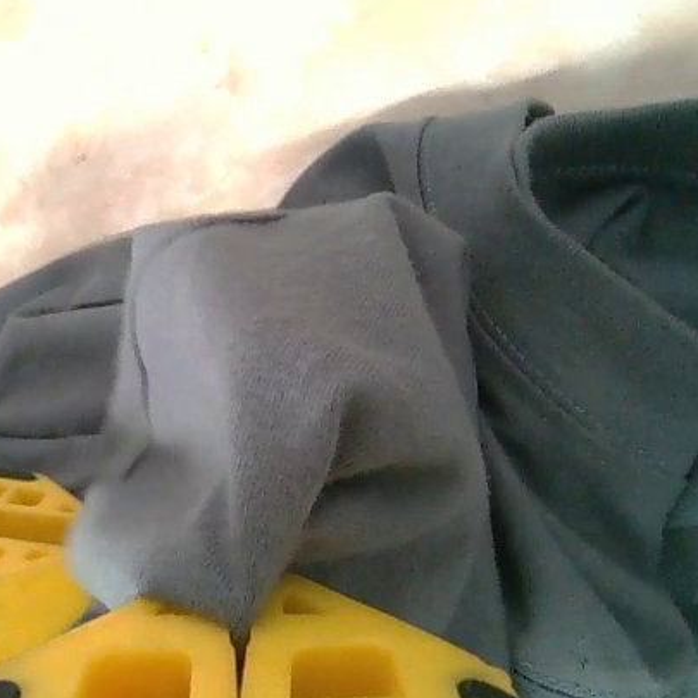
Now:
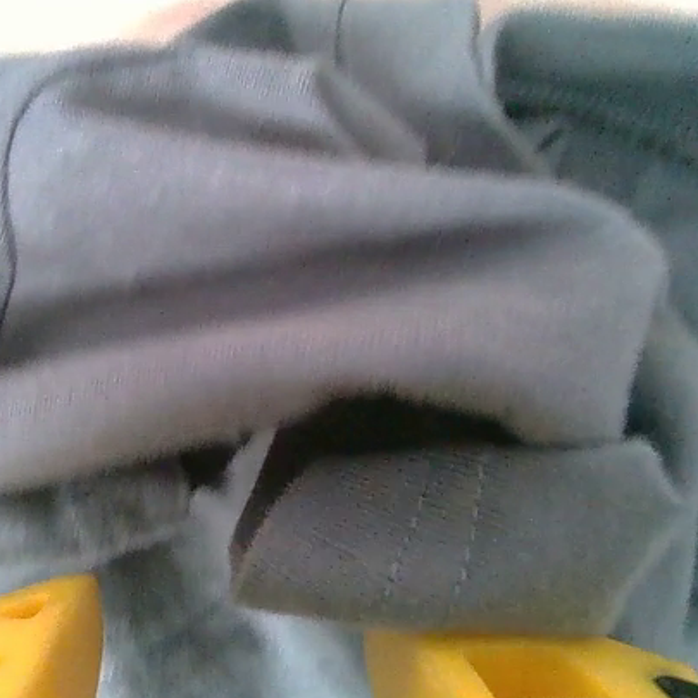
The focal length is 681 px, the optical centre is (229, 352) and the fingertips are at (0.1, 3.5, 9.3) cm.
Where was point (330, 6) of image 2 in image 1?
[413, 134]
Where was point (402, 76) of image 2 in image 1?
[467, 181]
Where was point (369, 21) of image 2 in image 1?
[443, 141]
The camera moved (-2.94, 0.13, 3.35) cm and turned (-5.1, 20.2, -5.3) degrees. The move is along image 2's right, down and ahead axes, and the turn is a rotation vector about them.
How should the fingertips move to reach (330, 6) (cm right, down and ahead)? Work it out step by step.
Same point in image 1: (413, 134)
Lens distortion: small
Without the rotation = (413, 134) rotated by (5.1, -20.2, 5.3) degrees = (192, 81)
Disparity in x = 192 - 330 = -138 px
Pixels from centre = 192 - 229 = -37 px
Depth = (focal length × move right - pixels from centre × move ahead) / disparity = (681 × (-2.94) - (-37) × 3.35) / (-138) = (-2002.14 - (-123.95)) / (-138) = -1878.19 / (-138) = 13.6 cm
Right of the camera = (x - centre x) × depth / focal length = (330 - 229) × 13.6 / 681 = 2.0 cm
Down from the camera = (y - centre y) × depth / focal length = (6 - 352) × 13.6 / 681 = -6.9 cm
From the fingertips = (right, down, depth) - fingertips = (2.0, -6.9, 13.6) - (0.1, 3.5, 9.3) = (1.9, -10.4, 4.3) cm
Between the fingers? no
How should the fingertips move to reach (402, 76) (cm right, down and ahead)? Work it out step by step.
Same point in image 1: (467, 181)
Lens distortion: small
Without the rotation = (467, 181) rotated by (5.1, -20.2, 5.3) degrees = (237, 138)
Disparity in x = 237 - 402 = -165 px
Pixels from centre = 237 - 229 = 8 px
Depth = (focal length × move right - pixels from centre × move ahead) / disparity = (681 × (-2.94) - 8 × 3.35) / (-165) = (-2002.14 - 26.8) / (-165) = -2028.94 / (-165) = 12.3 cm
Right of the camera = (x - centre x) × depth / focal length = (402 - 229) × 12.3 / 681 = 3.1 cm
Down from the camera = (y - centre y) × depth / focal length = (76 - 352) × 12.3 / 681 = -5.0 cm
From the fingertips = (right, down, depth) - fingertips = (3.1, -5.0, 12.3) - (0.1, 3.5, 9.3) = (3.0, -8.5, 3.0) cm
Between the fingers? no
